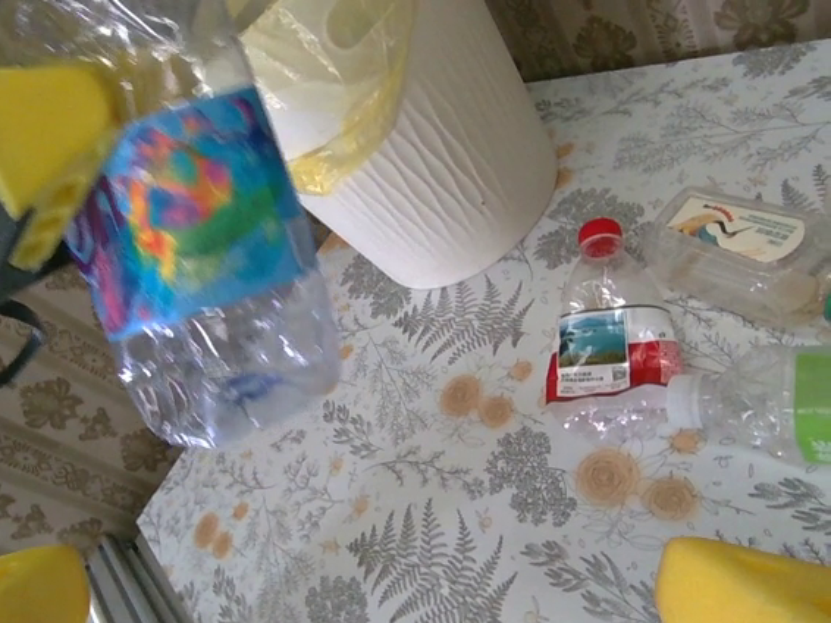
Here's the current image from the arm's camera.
<question>To close the gap between the plastic bottle located at (212, 304) and the crushed red-labelled bottle located at (617, 356) by moving only the plastic bottle located at (212, 304), which way should the arm slide it in the image, right or left?</question>
<answer>Right.</answer>
<question>In which direction, right or left, would the crushed red-labelled bottle located at (617, 356) travel across the frame if it were taken away from the middle?</question>
<answer>Right.</answer>
<question>If a depth image from this camera shows near things brighter, would the plastic bottle located at (212, 304) appear darker than the crushed red-labelled bottle located at (617, 356)?</question>
<answer>No.</answer>
<question>If the image centre were the origin and the x-axis pointed right, would the plastic bottle located at (212, 304)'s x value be negative or positive?</question>
<answer>Negative.</answer>
<question>If an editor dragged the two together until they overlapped, respecting occlusion by depth, which of the crushed red-labelled bottle located at (617, 356) or the plastic bottle located at (212, 304) would get covered?</question>
<answer>The crushed red-labelled bottle.</answer>
